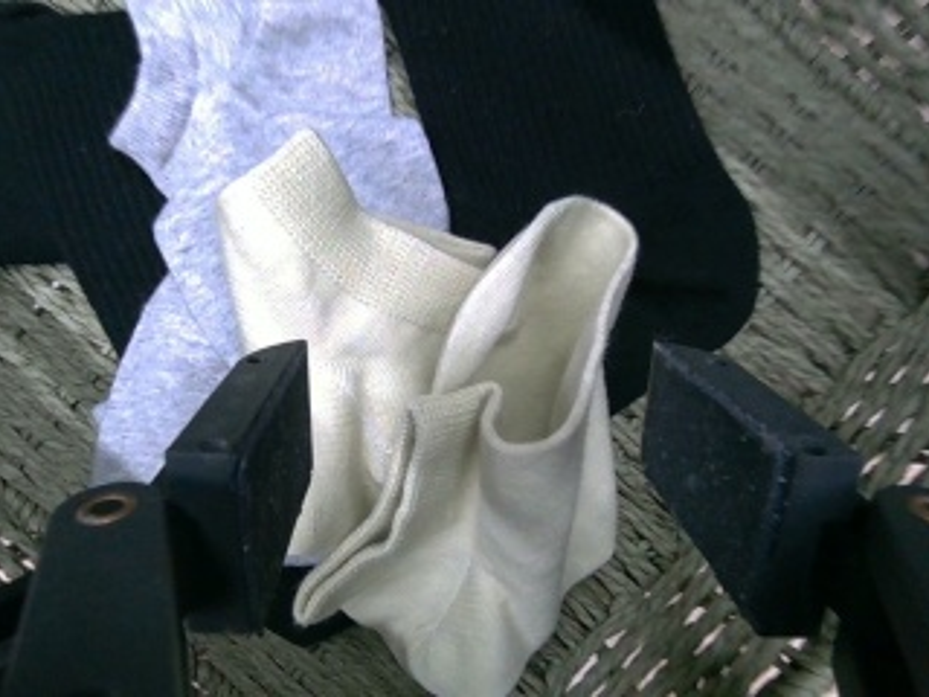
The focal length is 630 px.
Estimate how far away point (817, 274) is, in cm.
17.8
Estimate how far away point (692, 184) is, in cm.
17.3
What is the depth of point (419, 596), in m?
0.15
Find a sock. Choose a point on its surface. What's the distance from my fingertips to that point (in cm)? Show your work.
Where the fingertips would meet: at (472, 385), depth ≈ 11.2 cm
Sock: at (558, 114), depth ≈ 17.3 cm
Forward = object depth − fingertip depth = 17.3 − 11.2 = 6.1 cm
Right of the fingertips ≈ 2.9 cm
Down from the fingertips ≈ -7.1 cm
Distance = √(forward² + right² + down²) = √(6.1² + 2.9² + (-7.1)²) = 9.8 cm
